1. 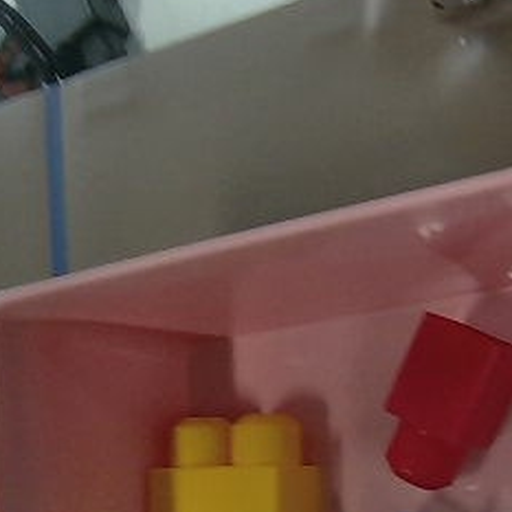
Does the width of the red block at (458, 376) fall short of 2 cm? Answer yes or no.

no

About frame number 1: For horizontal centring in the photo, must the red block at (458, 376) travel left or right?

left

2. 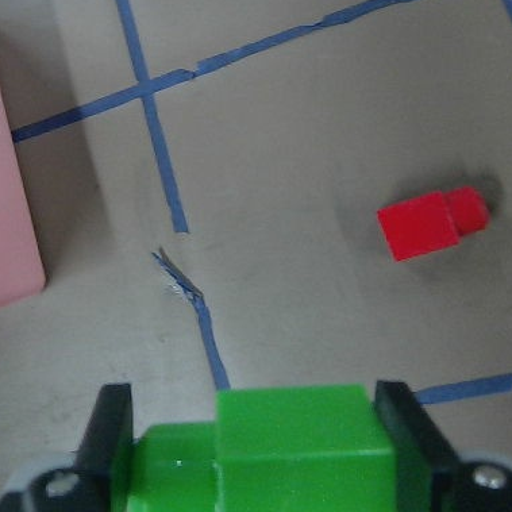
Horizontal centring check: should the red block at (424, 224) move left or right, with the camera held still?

left

